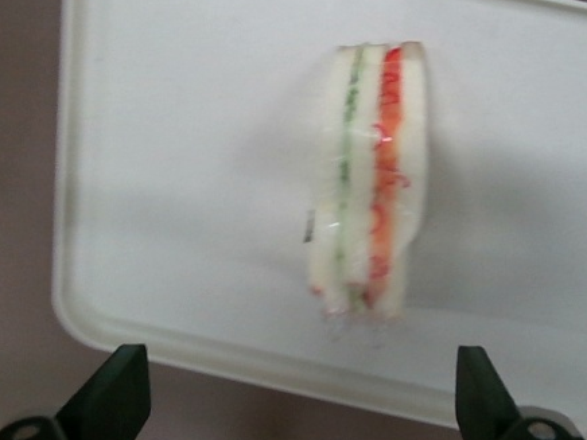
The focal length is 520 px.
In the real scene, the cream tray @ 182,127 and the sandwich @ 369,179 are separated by 13.1 cm, point to point.
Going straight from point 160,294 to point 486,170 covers 22.0 cm.
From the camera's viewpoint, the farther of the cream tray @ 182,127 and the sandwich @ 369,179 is the cream tray.
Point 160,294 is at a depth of 35.4 cm.
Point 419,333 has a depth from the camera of 33.0 cm.
